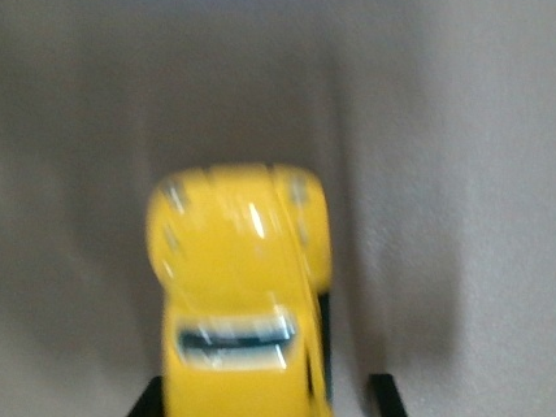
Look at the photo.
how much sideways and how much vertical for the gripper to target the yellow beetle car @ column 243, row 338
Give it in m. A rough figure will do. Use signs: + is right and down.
[0.00, -0.04]
